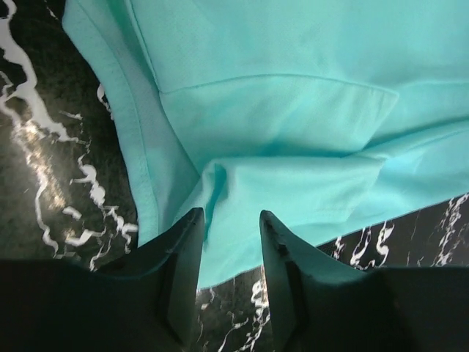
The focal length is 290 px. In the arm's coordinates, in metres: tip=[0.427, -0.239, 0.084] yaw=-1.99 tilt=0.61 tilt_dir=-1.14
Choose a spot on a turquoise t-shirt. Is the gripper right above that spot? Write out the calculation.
Turquoise t-shirt: at (318, 113)
Where the gripper would land: (211, 191)
Offset right in the image ≈ 0.097 m
Offset up in the image ≈ 0.036 m
Image right, in the arm's axes = (cos(yaw), sin(yaw)) = (cos(-1.99), sin(-1.99)) = (-0.407, -0.913)
Image up, in the arm's axes = (-sin(yaw), cos(yaw)) = (0.913, -0.407)
Move = offset right * image right + offset up * image up = 0.097 * (-0.407, -0.913) + 0.036 * (0.913, -0.407) = (-0.007, -0.103) m
New position = tip + move = (0.427, -0.239) + (-0.007, -0.103) = (0.420, -0.342) m
Length of the move = sqrt((-0.007)^2 + (-0.103)^2) = 0.103 m
Lined up (within 0.02 m)? 0.103 >= 0.02, so no
